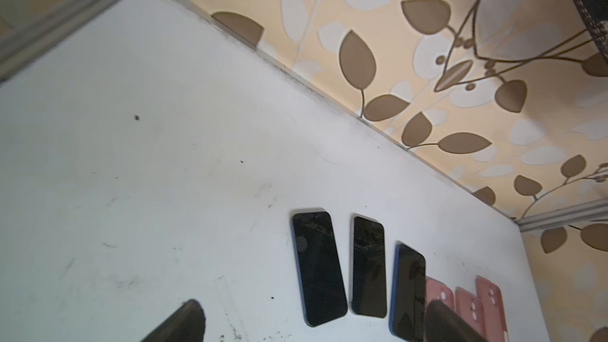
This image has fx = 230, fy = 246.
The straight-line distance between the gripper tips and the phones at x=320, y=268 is 25.4 cm.
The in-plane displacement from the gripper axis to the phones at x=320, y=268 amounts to 1.0 cm to the right and 16.9 cm down.
